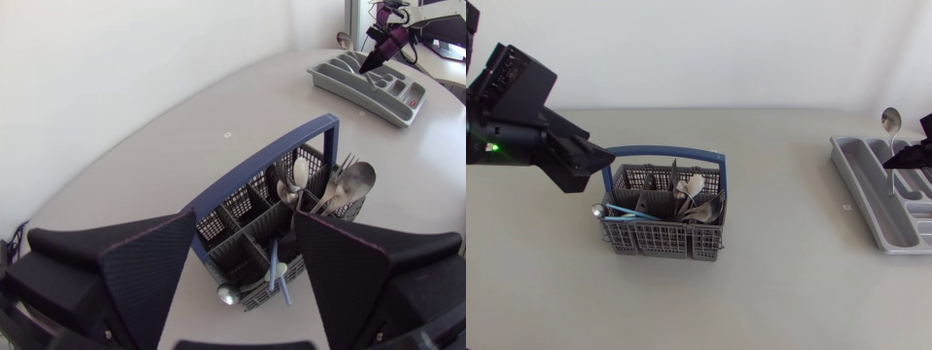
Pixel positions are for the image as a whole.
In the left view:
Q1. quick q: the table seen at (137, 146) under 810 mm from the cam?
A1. Yes.

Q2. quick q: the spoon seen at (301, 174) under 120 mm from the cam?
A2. No.

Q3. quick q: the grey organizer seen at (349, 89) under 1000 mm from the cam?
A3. Yes.

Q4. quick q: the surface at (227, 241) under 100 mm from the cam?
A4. No.

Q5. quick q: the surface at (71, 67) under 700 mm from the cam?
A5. Yes.

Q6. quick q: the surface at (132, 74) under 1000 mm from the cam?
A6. Yes.

